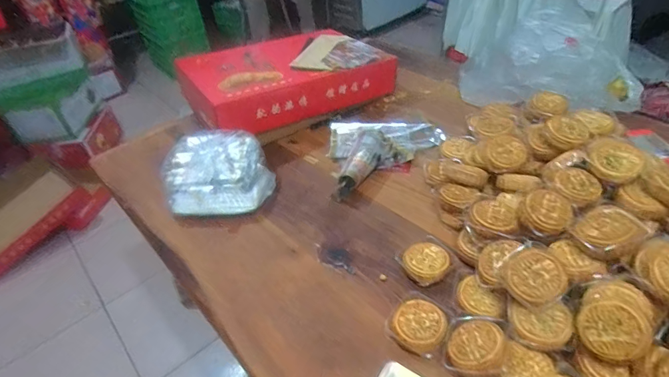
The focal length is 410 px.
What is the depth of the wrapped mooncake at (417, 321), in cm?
54.5
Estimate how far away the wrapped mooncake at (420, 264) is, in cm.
61.9
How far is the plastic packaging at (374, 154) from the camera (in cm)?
87.7
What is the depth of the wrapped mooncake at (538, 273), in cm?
49.9
